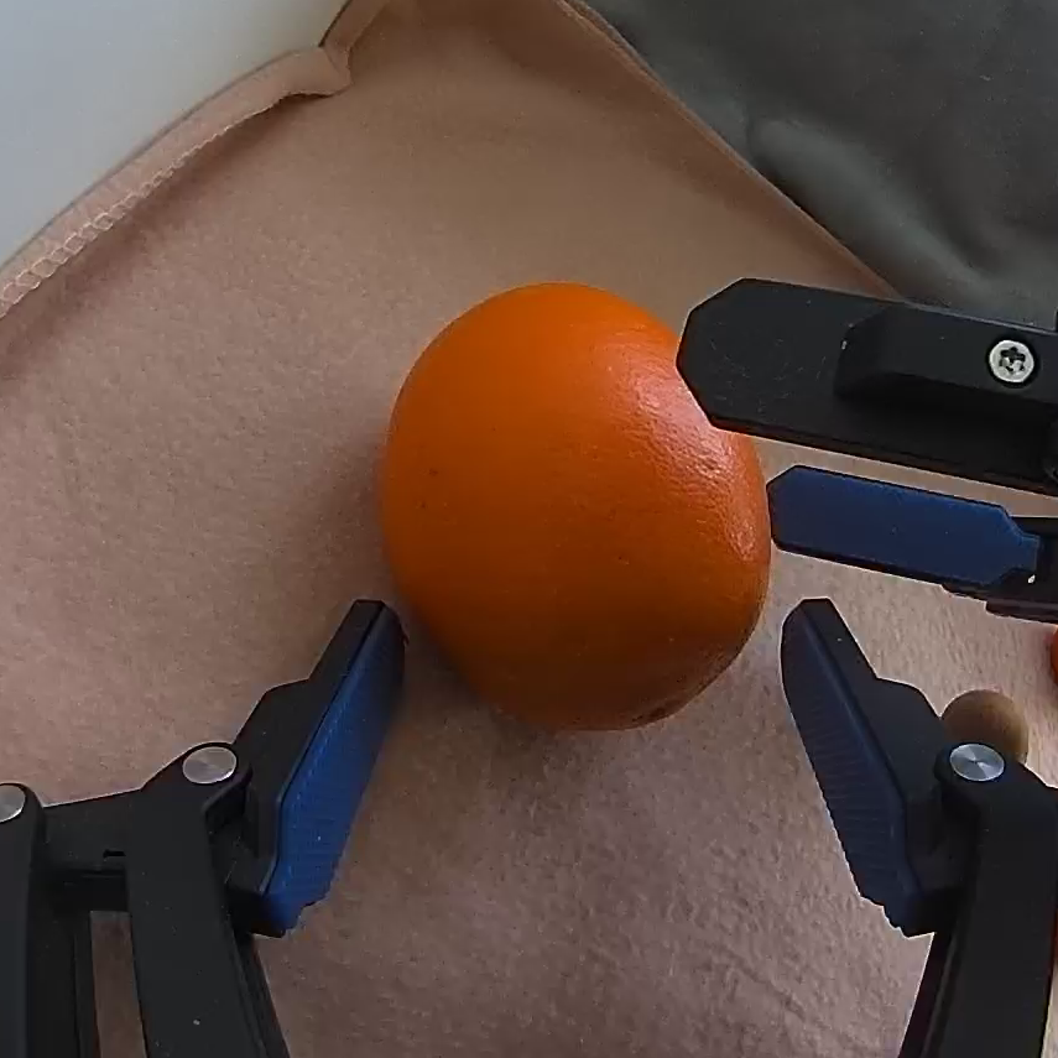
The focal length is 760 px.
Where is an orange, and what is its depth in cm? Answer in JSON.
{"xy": [574, 505], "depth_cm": 10.1}
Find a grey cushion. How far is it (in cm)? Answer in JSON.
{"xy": [856, 4], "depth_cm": 23.9}
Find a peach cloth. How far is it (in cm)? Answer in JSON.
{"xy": [114, 462], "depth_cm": 11.1}
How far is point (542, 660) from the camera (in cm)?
10.4
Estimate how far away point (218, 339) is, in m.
0.136
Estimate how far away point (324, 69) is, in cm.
19.3
